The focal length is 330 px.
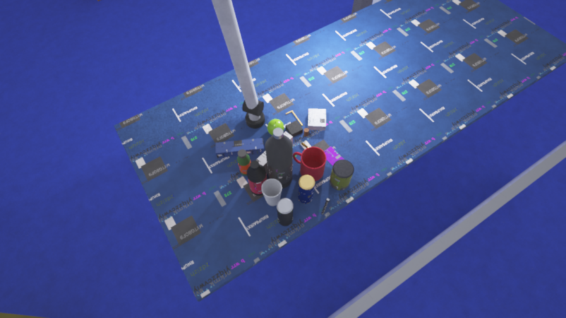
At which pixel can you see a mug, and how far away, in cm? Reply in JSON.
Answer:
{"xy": [312, 161], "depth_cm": 127.2}

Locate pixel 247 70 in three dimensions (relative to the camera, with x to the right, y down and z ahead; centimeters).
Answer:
(-11.3, -28.5, 106.4)

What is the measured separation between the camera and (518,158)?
2294 millimetres

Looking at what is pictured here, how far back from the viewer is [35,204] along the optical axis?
219.1 centimetres

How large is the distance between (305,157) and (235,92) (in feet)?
1.533

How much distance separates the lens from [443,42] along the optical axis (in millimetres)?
1582

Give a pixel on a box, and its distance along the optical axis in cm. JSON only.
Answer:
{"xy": [316, 119], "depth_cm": 133.7}

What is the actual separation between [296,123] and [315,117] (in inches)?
3.21

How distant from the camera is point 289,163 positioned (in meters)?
1.080

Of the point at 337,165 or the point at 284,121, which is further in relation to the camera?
the point at 284,121

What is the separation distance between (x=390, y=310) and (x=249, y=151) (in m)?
1.273

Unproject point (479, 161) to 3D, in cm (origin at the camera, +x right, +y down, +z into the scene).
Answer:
(136.2, 2.0, 228.7)

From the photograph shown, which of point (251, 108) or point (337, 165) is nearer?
point (337, 165)

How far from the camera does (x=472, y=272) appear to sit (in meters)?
1.930

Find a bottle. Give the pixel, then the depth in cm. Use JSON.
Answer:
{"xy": [256, 177], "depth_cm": 109.3}

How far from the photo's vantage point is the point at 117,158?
235.2 centimetres

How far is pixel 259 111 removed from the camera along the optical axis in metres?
1.274

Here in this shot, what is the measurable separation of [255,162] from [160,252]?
128.8 cm

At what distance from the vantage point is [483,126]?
2431 mm

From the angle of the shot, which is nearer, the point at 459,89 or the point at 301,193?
the point at 301,193
